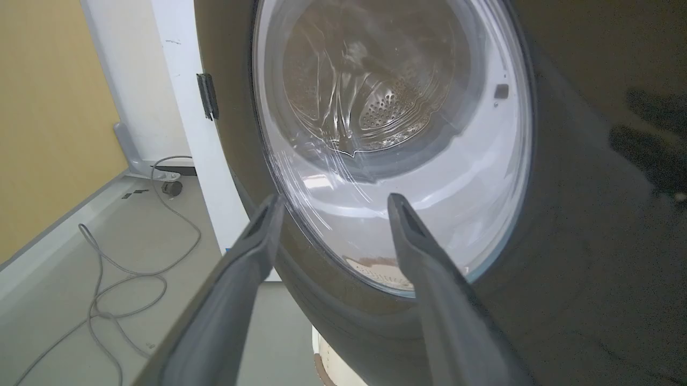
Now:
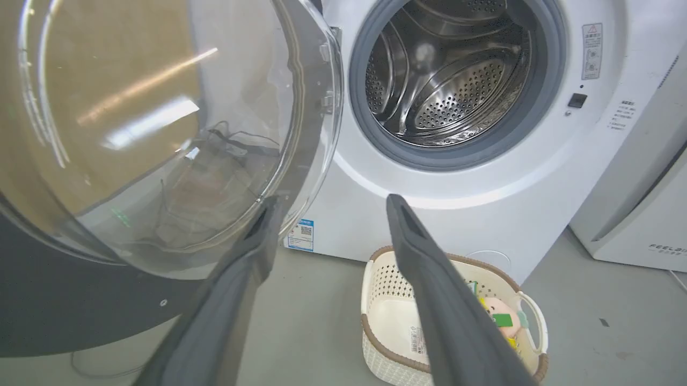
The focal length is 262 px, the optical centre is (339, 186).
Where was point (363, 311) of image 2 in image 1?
[315, 351]
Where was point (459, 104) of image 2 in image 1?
[398, 101]
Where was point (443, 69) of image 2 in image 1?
[378, 67]
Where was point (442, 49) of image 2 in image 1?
[372, 46]
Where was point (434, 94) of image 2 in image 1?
[373, 92]
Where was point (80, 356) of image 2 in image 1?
out of view
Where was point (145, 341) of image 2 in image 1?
out of view
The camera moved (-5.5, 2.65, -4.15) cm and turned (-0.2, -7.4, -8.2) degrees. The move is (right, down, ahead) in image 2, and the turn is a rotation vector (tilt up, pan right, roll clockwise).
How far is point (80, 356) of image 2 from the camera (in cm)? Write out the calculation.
Match in image 1: out of view, so can't triangulate
Depth by eye ≈ 47.5 cm
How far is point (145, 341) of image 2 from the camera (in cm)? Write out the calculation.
Match in image 1: out of view, so can't triangulate
Depth by eye ≈ 51.2 cm
